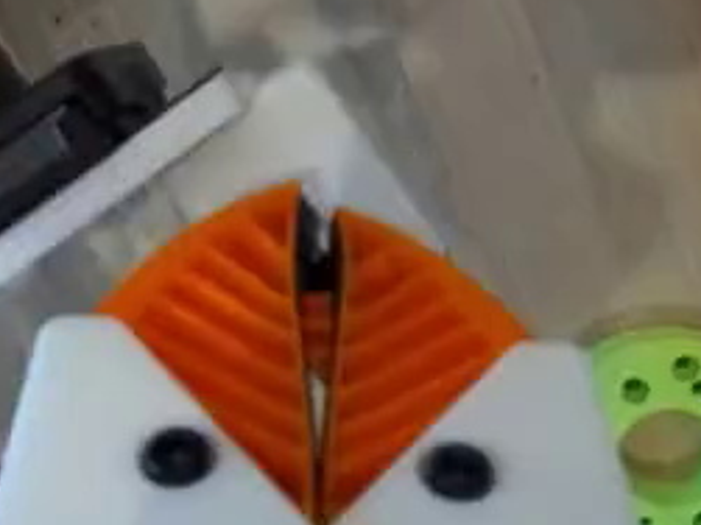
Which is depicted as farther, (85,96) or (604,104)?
(604,104)

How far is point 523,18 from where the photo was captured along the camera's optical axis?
0.364 meters

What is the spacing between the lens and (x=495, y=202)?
1.249 feet

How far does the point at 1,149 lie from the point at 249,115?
4.9 centimetres

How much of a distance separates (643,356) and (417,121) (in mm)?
116

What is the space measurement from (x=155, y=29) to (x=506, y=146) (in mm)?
137

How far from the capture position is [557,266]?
15.14 inches

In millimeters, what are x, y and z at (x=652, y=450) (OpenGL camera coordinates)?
(112, -70, -394)

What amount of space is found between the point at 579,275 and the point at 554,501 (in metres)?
0.255

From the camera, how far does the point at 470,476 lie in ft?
0.464

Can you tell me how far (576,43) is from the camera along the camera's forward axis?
36.4cm

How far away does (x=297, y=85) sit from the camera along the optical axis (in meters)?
0.206

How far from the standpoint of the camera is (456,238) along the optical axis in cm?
38.5

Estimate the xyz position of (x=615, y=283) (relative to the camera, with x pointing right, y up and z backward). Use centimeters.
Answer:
(9.7, -0.7, -38.4)

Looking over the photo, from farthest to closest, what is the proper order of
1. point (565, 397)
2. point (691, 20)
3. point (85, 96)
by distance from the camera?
point (691, 20) → point (85, 96) → point (565, 397)

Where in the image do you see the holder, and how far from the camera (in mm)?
(107, 152), 196 mm

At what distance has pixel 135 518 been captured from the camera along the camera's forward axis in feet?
0.421
